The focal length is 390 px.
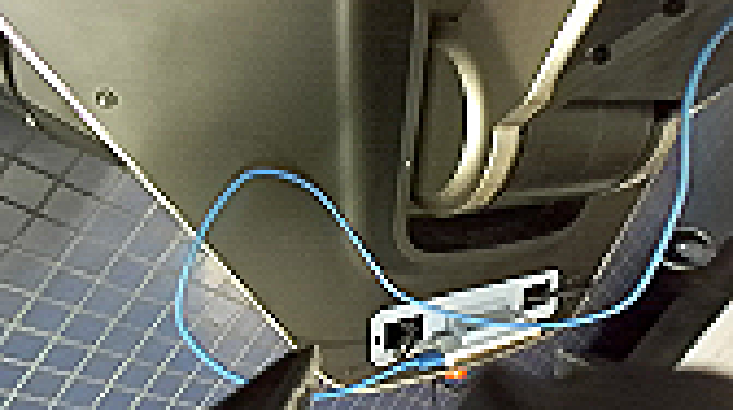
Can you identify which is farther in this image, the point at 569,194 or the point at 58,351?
the point at 58,351

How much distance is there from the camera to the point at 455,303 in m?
0.358

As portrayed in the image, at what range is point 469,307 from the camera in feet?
1.199

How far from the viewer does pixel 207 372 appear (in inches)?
26.07

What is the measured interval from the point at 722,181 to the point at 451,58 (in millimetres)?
1438

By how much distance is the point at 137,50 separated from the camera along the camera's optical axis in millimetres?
214

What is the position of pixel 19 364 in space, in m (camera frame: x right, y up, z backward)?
(-0.472, -0.206, -0.535)

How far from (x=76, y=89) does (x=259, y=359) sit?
59.1cm

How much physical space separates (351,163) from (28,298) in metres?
0.514

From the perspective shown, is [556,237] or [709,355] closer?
[556,237]

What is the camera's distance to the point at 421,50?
23.9cm

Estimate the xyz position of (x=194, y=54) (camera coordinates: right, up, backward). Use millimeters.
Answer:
(-97, 93, -225)

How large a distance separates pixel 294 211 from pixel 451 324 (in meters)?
0.182

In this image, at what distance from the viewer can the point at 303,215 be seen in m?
0.278

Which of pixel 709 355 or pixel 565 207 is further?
pixel 709 355

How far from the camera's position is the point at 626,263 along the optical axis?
1.141 m

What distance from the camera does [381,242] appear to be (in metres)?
0.302

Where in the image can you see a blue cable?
(198,237)
